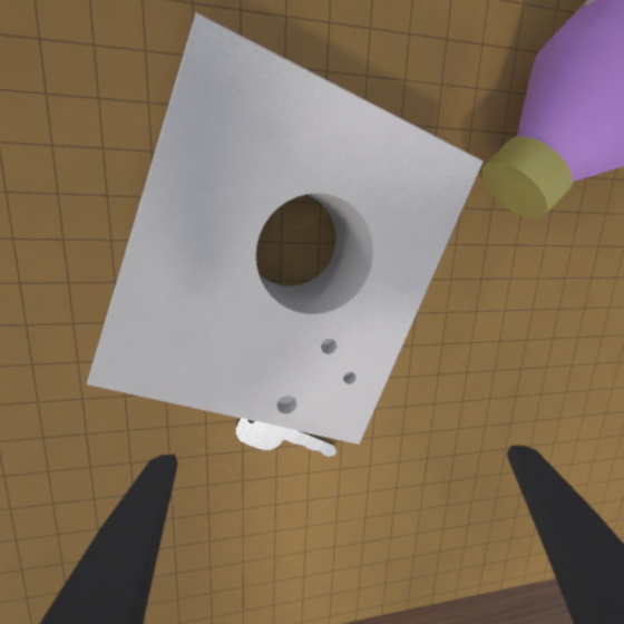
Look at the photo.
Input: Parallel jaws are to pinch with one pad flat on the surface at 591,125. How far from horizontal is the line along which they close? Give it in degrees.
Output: 56°
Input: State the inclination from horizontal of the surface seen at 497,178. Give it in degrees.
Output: 90°
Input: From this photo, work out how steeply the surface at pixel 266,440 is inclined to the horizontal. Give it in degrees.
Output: 0°
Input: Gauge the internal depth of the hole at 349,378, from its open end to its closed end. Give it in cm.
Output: 0.4 centimetres
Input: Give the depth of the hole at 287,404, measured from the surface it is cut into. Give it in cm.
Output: 0.4 centimetres
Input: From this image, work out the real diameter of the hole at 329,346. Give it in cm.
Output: 0.6 centimetres
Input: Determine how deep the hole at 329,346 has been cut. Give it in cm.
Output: 0.4 centimetres
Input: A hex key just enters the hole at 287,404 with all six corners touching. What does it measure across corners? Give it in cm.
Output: 0.7 centimetres
